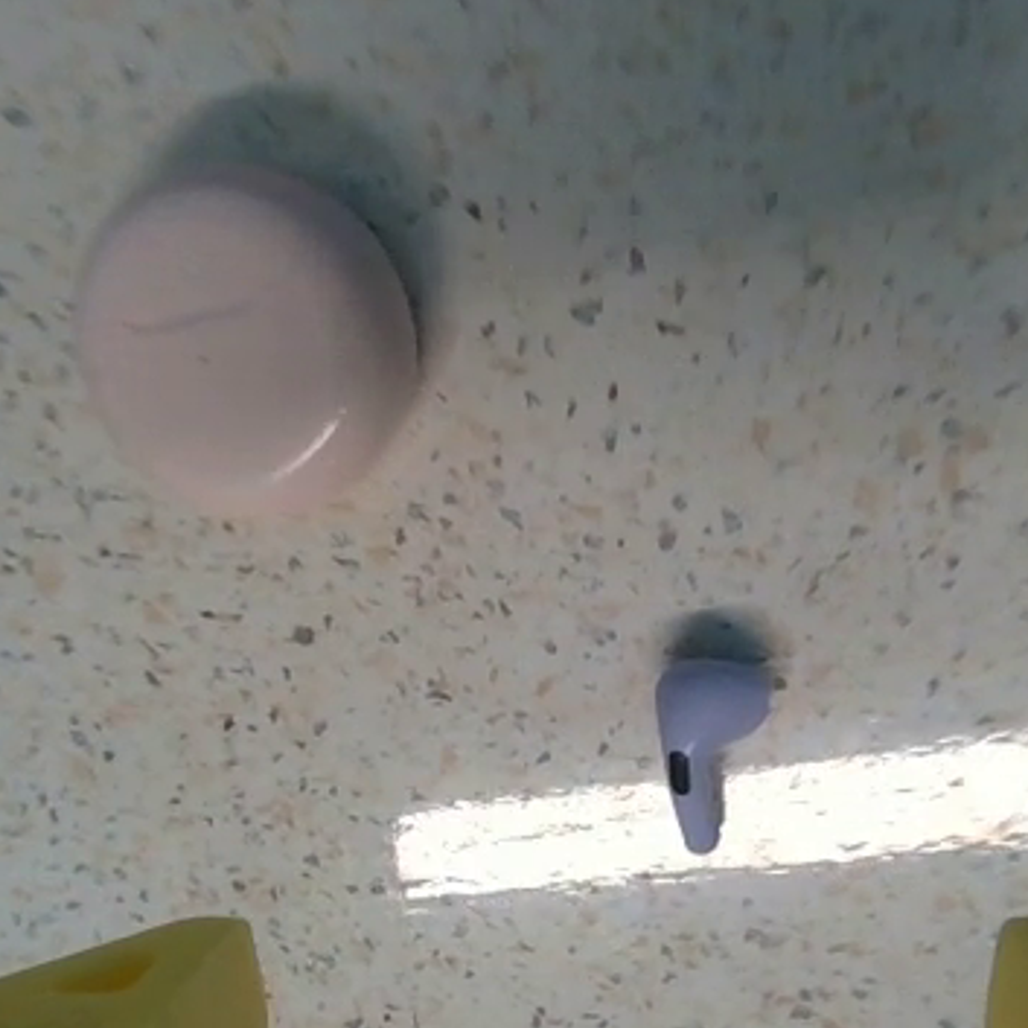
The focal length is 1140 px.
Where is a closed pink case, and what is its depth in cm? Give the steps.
Pixel: (248, 339)
Edge pixels: (250, 167), (250, 508)
Size in pixels = 508 - 167 = 341 px
Actual size ≈ 4.6 cm
Depth = focal length × actual size / size in pixels = 1140 × 4.6 / 341 = 15.4 cm
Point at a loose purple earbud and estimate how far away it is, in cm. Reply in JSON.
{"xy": [697, 732], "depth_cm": 16.4}
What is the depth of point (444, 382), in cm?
16.8
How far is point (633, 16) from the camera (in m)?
0.148
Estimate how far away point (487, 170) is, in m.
0.158
